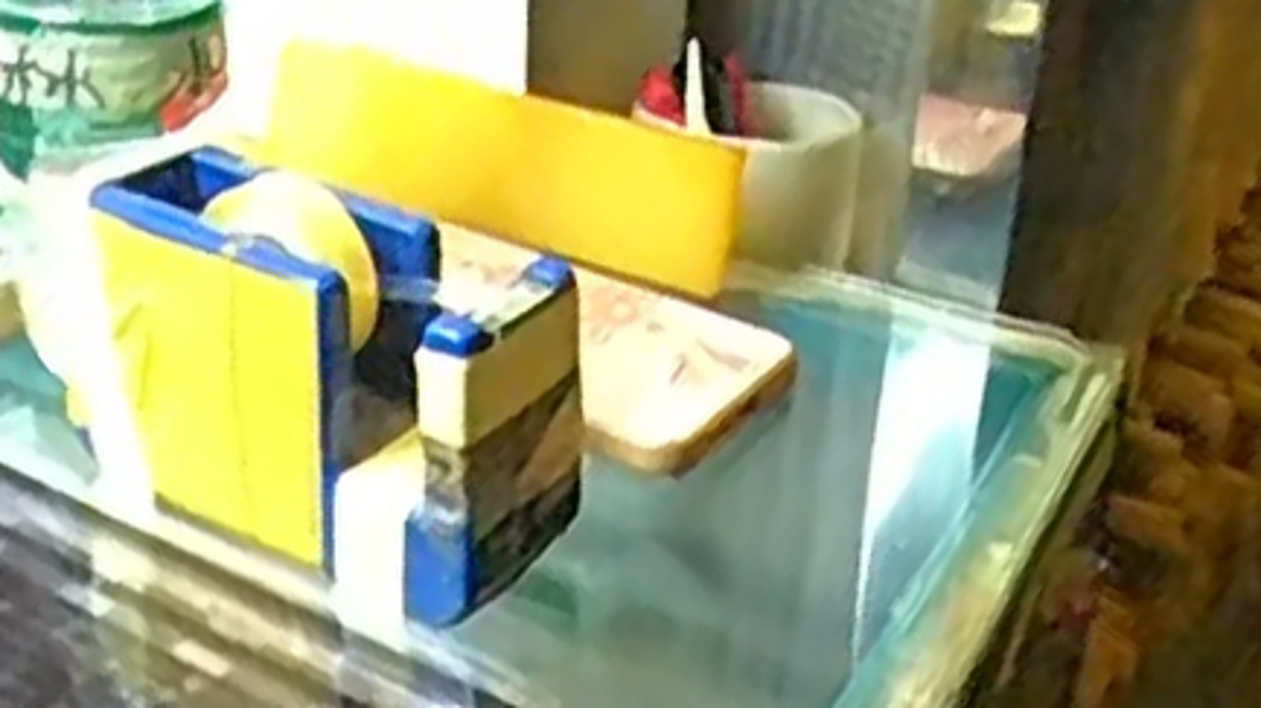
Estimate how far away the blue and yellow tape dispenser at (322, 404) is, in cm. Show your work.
Edges: (120, 376), (578, 376)
Real size ≈ 11.1 cm
Size in pixels = 578 − 120 = 458 px
Focal length ≈ 1700 px
Depth = focal length × real size ÷ size in pixels = 1700 × 11.1 ÷ 458 = 41.2 cm
